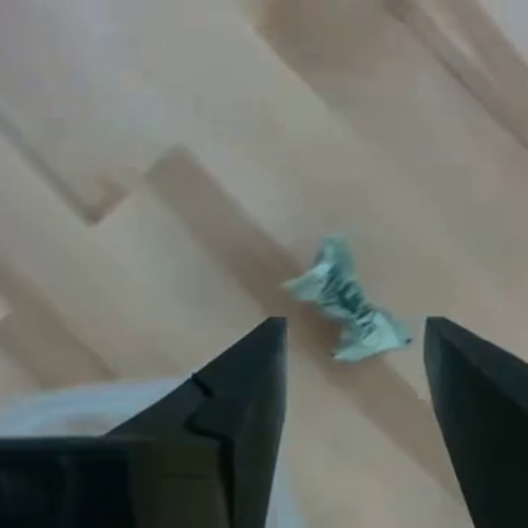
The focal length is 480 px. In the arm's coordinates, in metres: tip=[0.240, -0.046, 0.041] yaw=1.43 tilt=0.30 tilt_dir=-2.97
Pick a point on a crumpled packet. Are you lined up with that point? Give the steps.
Crumpled packet: pixel (346, 305)
Where the gripper would land: (367, 309)
Offset right in the image ≈ -0.007 m
Offset up in the image ≈ 0.001 m
Image right, in the arm's axes = (cos(yaw), sin(yaw)) = (cos(1.43), sin(1.43)) = (0.140, 0.990)
Image up, in the arm's axes = (-sin(yaw), cos(yaw)) = (-0.990, 0.140)
Move = offset right * image right + offset up * image up = -0.007 * (0.140, 0.990) + 0.001 * (-0.990, 0.140) = (-0.002, -0.007) m
Target = tip + move = (0.240, -0.046) + (-0.002, -0.007) = (0.238, -0.053) m
Length of the move = sqrt((-0.002)^2 + (-0.007)^2) = 0.007 m
Lined up (within 0.02 m)? 0.007 < 0.02, so yes
